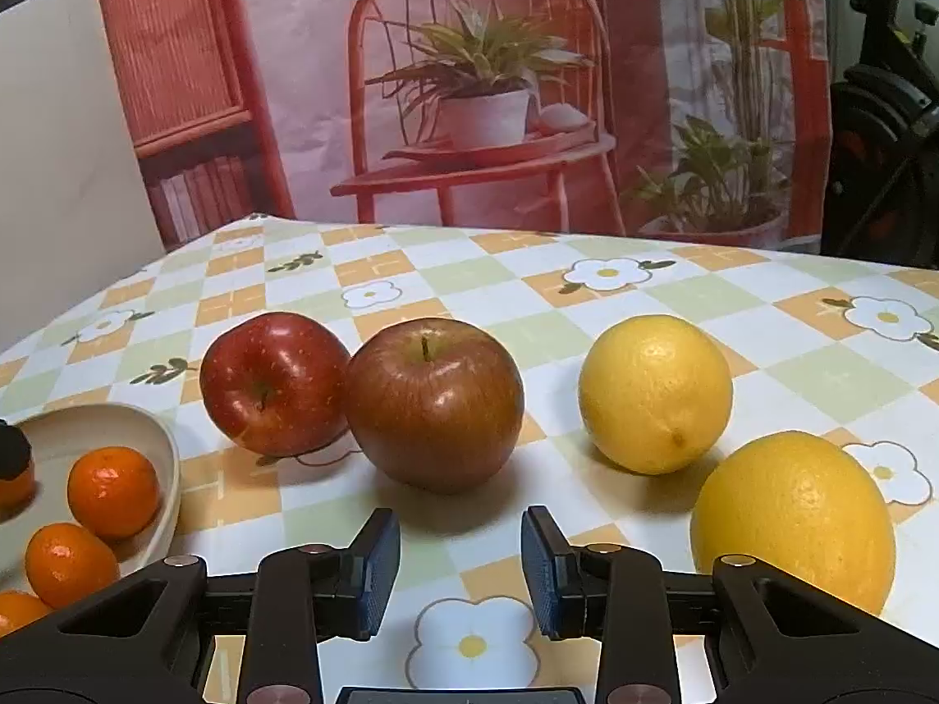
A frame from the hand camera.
If the true camera distance of the red apple seen at (431, 394) were mistakenly recorded as the distance of the exercise bike seen at (896, 127), would the recorded value for the exercise bike seen at (896, 127) be too low or too high?
=> too low
Suppose I rotate this shot 90° clockwise to make it portrait. Will the exercise bike seen at (896, 127) sit higher or lower in the frame than the red apple seen at (431, 394)?
=> lower
Pushing a blind up over this picture from the bottom, which disappears first: the red apple seen at (431, 394) or the exercise bike seen at (896, 127)?
=> the red apple
In an unmirrored copy of the camera image, which side of the red apple seen at (431, 394) would the exercise bike seen at (896, 127) appear on: left or right?
=> right
Suppose the photo is turned upside down. Does the red apple seen at (431, 394) end up nearer the bottom than the exercise bike seen at (896, 127)?
=> no
If the only one of the red apple seen at (431, 394) and the exercise bike seen at (896, 127) left unmoved is the one nearest the lens, is the exercise bike seen at (896, 127) left unmoved?
=> no
